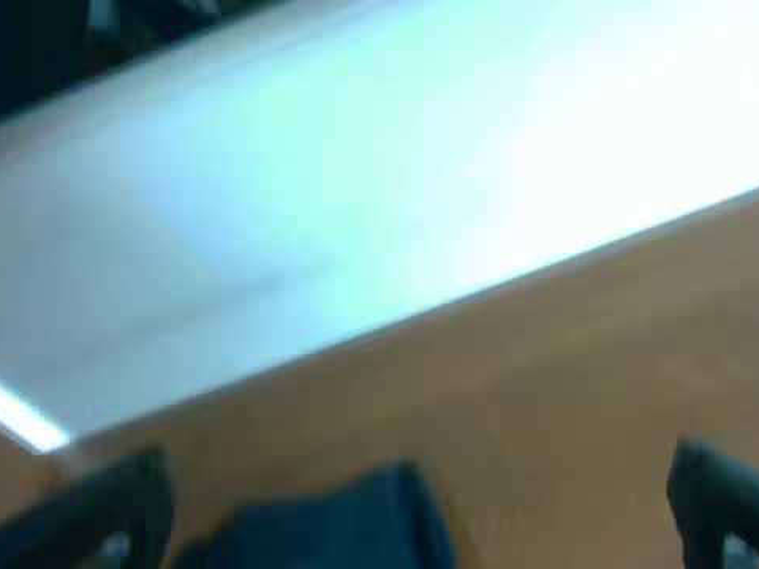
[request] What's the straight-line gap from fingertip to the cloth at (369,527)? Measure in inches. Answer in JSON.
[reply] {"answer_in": 15.6}
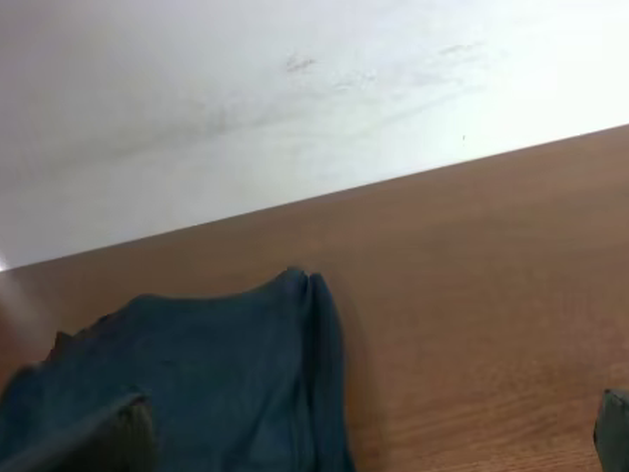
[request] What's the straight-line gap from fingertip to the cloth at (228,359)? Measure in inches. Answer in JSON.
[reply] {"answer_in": 10.4}
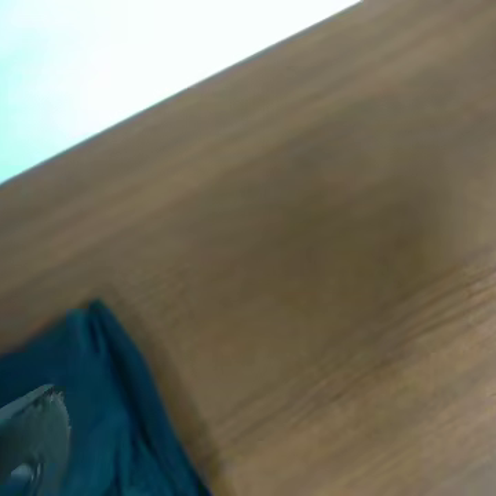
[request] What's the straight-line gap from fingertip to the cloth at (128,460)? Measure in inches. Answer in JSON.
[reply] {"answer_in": 12.9}
